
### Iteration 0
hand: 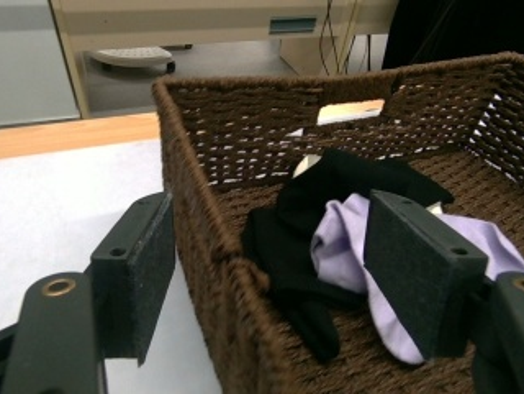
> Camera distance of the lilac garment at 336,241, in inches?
10.5 inches
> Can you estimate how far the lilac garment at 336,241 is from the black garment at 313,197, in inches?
2.2 inches
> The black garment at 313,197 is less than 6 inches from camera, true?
Nope

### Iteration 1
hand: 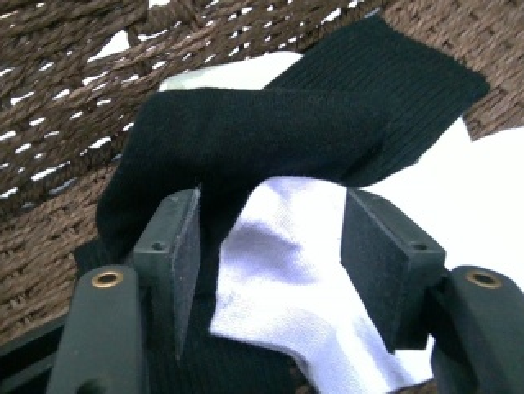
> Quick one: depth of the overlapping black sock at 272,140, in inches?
4.5 inches
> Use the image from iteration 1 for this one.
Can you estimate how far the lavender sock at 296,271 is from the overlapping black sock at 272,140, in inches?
1.9 inches
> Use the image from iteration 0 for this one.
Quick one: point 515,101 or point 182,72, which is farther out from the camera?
Point 182,72

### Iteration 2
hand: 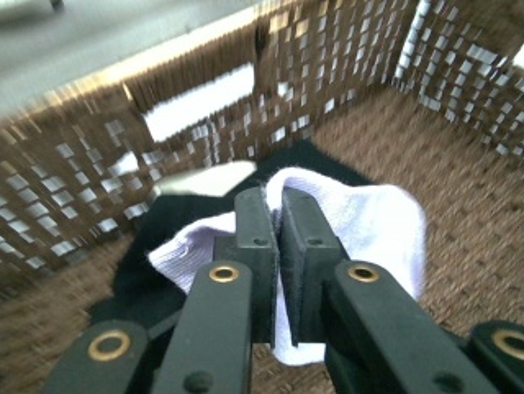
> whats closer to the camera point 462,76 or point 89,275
Point 89,275
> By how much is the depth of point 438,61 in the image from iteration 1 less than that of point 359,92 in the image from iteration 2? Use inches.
5.6 inches
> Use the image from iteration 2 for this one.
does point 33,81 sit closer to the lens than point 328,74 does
Nope
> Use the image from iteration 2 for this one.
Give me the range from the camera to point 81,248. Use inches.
9.2 inches
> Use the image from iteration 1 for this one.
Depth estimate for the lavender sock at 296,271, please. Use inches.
5.1 inches
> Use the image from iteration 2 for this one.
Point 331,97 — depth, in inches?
11.5 inches
